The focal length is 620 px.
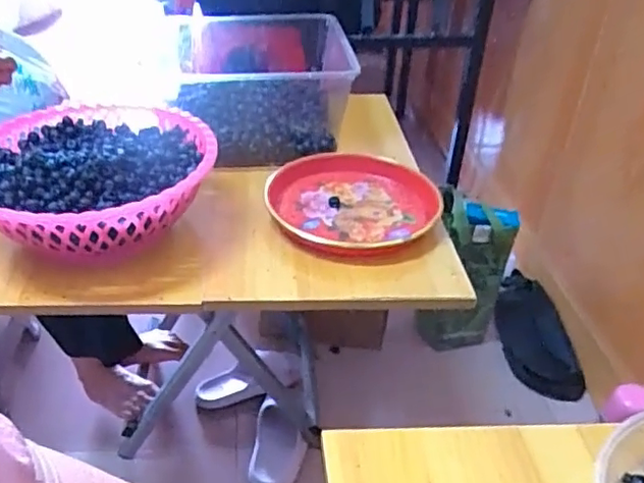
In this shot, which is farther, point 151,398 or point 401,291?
point 151,398

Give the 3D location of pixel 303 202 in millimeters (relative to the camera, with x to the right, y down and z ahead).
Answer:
(-27, -52, 828)

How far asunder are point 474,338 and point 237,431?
20.90 inches

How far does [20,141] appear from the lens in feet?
2.58

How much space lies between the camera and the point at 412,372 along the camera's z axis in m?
1.35

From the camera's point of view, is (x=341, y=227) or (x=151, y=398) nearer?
(x=341, y=227)

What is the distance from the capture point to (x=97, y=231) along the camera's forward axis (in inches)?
24.73

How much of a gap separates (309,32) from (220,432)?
2.439 ft

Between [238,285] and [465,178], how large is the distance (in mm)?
1310

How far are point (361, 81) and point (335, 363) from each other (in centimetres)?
100.9

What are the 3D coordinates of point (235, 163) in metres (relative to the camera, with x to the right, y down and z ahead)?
(-0.129, -0.115, 0.914)

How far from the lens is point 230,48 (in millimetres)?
1129

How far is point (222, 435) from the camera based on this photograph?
113.4cm

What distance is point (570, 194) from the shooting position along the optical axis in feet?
4.62

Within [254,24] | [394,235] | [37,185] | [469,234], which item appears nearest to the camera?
[37,185]

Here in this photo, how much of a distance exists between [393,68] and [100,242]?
1478 millimetres

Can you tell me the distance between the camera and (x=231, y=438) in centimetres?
113.5

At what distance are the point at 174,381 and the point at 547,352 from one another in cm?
78.1

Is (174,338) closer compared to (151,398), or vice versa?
(151,398)

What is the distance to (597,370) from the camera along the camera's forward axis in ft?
4.17

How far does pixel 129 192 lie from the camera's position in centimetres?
69.7

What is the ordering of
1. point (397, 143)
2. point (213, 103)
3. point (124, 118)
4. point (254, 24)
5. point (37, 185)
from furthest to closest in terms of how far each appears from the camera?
point (397, 143)
point (254, 24)
point (213, 103)
point (124, 118)
point (37, 185)

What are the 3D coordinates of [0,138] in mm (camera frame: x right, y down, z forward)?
(-419, -136, 772)
